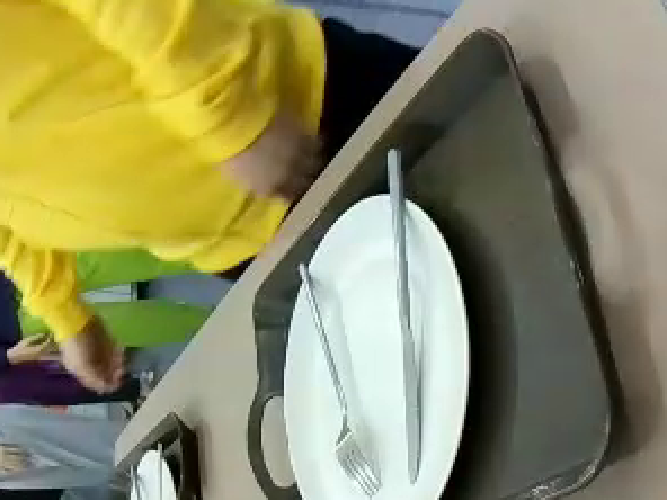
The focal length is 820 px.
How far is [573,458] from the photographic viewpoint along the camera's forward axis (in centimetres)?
40.8

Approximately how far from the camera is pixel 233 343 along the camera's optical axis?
88.8 centimetres

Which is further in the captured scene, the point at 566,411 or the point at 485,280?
the point at 485,280

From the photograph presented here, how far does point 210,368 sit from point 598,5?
64.5 cm

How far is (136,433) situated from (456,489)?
83.6 cm

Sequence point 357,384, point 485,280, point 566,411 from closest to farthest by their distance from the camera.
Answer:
point 566,411, point 485,280, point 357,384

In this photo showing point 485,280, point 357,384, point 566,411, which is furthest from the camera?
point 357,384

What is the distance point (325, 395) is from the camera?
641 mm

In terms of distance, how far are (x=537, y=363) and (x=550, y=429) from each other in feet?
0.127

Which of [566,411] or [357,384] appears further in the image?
[357,384]

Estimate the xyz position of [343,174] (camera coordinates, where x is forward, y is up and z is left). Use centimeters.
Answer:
(69.7, 6.5, -0.8)

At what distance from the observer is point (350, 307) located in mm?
627

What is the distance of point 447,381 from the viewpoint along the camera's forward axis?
0.494 metres

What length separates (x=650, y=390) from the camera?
37.5 centimetres

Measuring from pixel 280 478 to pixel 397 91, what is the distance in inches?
14.35

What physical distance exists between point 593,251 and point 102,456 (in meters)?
2.649

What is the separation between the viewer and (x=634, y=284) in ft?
1.297

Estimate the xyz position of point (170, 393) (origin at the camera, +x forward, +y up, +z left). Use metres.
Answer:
(1.076, -0.190, 0.222)

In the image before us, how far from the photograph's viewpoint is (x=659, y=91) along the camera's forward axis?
39.8 centimetres

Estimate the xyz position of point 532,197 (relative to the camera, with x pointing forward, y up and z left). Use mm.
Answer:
(470, 32, -117)

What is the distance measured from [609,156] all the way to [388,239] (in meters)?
0.199

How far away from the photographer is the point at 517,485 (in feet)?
1.460
